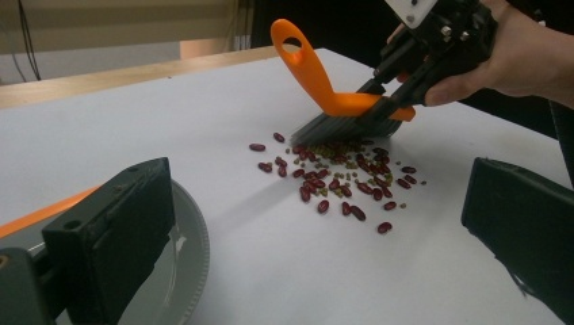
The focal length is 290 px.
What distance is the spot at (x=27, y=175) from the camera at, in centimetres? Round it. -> ~23 centimetres
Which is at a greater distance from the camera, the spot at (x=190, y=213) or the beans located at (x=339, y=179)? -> the beans located at (x=339, y=179)
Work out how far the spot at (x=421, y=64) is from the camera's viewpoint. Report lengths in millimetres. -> ~291 millimetres
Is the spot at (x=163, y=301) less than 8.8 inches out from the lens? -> yes
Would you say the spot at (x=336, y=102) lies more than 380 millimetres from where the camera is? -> no
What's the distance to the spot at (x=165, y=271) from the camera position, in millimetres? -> ~187 millimetres
